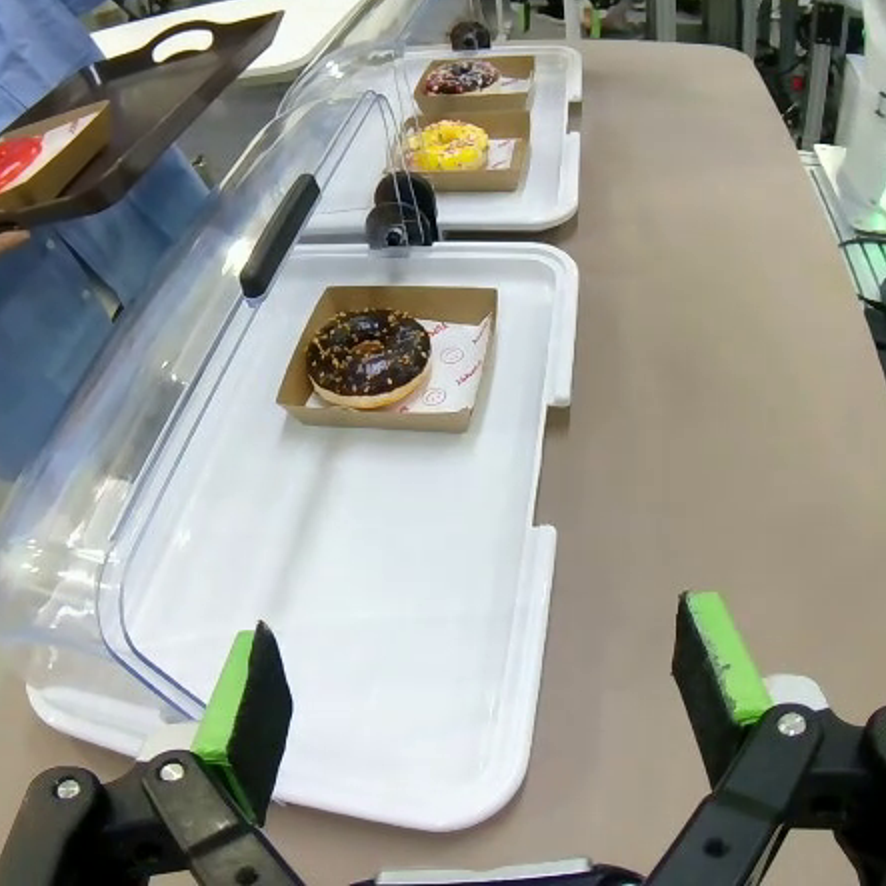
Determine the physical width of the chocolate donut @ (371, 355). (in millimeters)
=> 90 mm
